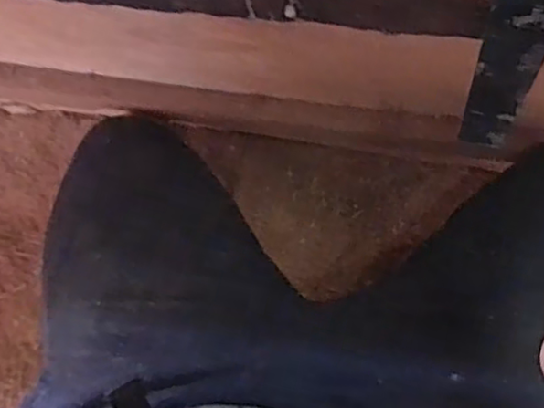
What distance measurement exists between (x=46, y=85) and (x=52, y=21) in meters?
0.11

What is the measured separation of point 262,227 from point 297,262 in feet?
0.22

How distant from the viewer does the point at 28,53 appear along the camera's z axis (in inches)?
27.48

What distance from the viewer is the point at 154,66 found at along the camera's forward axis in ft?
2.19

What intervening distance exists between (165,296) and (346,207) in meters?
0.34

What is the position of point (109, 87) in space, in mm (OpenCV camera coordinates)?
(-172, -128, 718)

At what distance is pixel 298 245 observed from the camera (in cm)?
86.1

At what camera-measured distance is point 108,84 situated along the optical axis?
715mm

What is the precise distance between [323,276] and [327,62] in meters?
0.37

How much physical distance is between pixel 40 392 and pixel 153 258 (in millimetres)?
139

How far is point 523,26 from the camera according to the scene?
0.22 metres

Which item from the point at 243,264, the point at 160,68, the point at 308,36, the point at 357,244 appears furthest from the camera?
the point at 357,244

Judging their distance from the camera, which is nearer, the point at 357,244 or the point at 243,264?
the point at 243,264

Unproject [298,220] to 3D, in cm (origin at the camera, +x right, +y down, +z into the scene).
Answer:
(3.9, 2.2, 85.6)

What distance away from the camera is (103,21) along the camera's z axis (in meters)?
0.62

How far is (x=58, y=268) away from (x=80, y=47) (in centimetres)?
22.7

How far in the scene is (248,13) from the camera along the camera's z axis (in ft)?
0.88

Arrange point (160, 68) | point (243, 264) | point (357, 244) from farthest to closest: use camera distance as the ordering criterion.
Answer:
point (357, 244)
point (160, 68)
point (243, 264)

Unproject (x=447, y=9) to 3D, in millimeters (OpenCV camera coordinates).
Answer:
(67, -74, 228)

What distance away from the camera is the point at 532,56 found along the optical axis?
239 mm

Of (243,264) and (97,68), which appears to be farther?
(97,68)

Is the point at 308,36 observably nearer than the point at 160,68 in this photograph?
Yes

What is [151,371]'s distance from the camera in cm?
53.5
